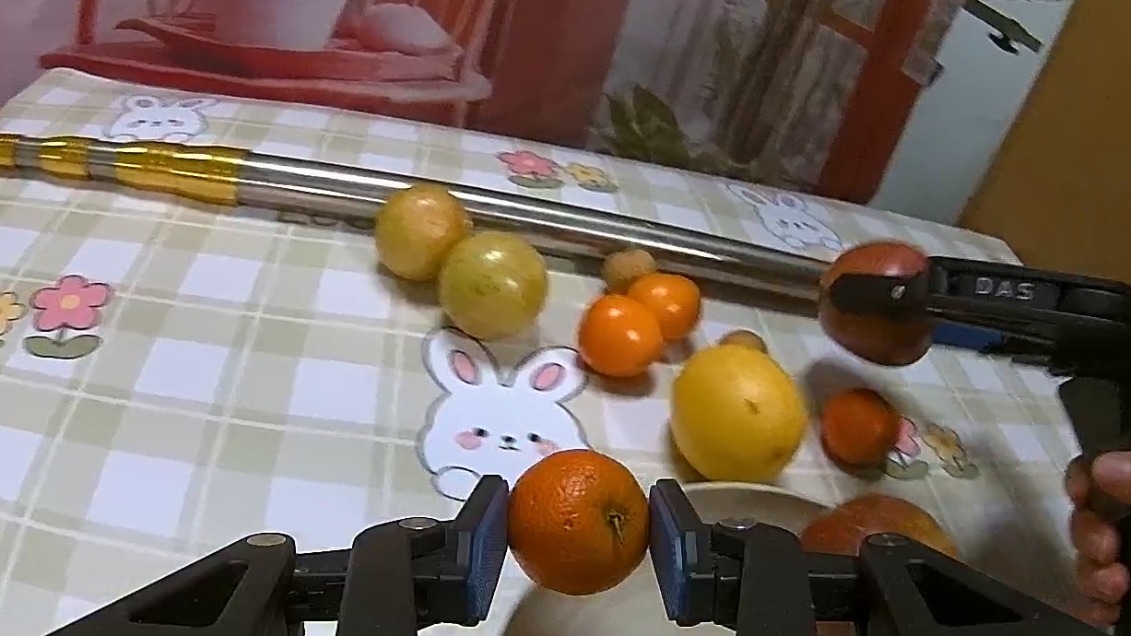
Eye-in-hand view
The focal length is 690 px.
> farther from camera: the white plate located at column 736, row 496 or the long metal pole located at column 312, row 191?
The long metal pole
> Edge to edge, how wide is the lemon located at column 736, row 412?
2.1 inches
